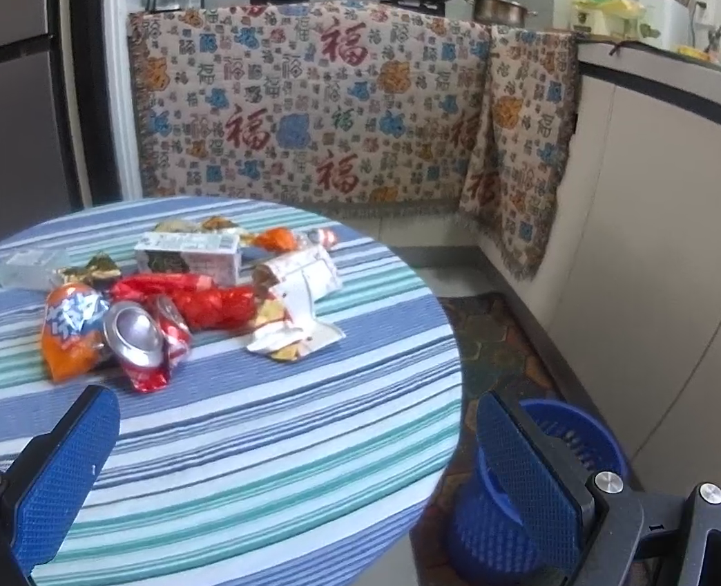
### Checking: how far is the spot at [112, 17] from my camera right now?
72.1 centimeters.

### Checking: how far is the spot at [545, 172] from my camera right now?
93.2 centimeters.

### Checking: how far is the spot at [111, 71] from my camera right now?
79.5 centimeters.

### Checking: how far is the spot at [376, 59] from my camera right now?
97.2 centimeters.

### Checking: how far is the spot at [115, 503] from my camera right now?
22.2 centimeters.

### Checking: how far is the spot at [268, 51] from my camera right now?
90.7 centimeters.

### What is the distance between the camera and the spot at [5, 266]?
38.4 centimeters.

